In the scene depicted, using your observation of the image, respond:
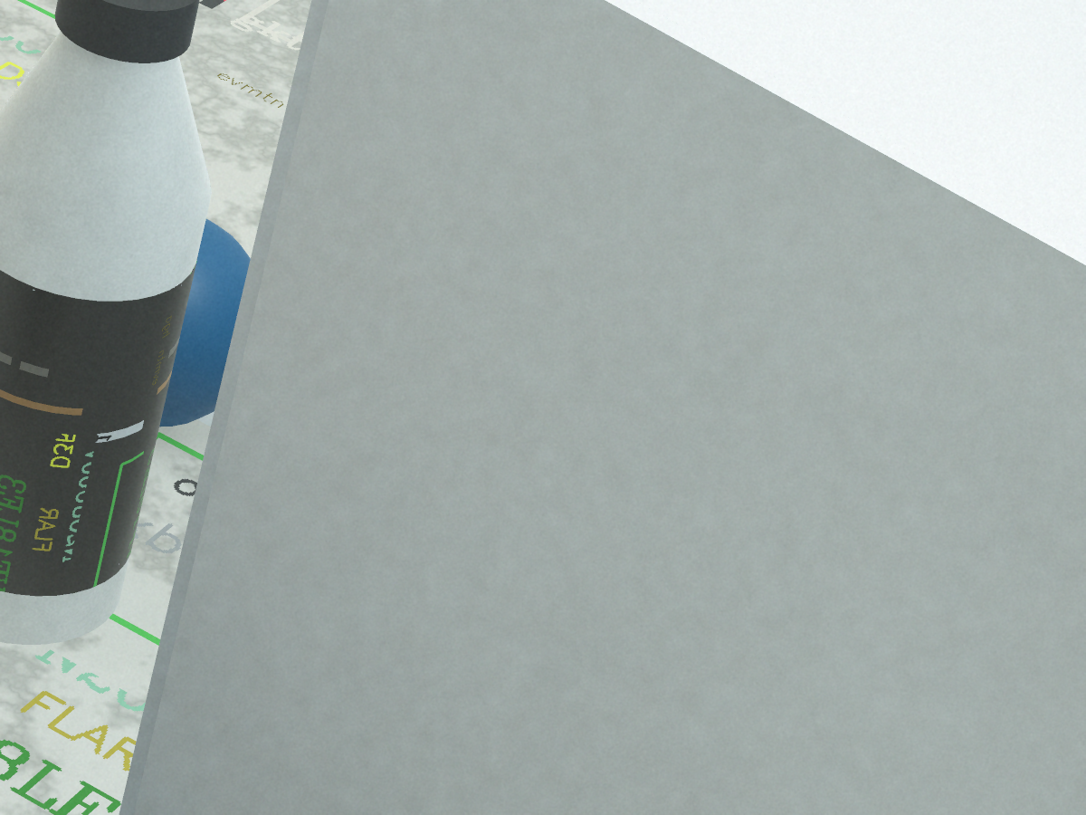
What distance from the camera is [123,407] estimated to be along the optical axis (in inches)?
30.88

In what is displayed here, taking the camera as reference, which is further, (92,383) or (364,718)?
(92,383)

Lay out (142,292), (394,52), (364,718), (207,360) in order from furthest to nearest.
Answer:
(207,360)
(142,292)
(364,718)
(394,52)

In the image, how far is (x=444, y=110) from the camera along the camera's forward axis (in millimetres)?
491

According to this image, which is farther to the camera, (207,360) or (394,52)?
(207,360)

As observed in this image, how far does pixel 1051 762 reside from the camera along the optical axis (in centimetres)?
47.1

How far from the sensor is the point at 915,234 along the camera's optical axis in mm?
454

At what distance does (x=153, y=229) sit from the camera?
2.483ft

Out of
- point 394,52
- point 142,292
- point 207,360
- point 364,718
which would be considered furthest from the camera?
point 207,360

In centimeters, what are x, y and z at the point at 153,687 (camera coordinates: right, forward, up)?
(-6.5, 57.3, -4.7)

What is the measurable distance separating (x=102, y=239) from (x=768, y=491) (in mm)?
303

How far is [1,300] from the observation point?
30.13 inches

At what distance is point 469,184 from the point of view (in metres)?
0.493

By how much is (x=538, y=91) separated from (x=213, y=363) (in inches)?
15.79

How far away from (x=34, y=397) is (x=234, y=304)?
0.106 meters

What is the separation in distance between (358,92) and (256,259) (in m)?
0.040

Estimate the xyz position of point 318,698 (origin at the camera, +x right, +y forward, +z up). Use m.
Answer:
(-0.036, 0.547, -0.046)

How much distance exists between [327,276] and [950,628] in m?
0.109

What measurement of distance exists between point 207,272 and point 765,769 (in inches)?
15.59

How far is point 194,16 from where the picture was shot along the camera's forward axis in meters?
0.747

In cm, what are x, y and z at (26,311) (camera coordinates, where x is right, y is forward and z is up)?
(-11.4, 76.4, 2.1)

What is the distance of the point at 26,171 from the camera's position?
751 mm
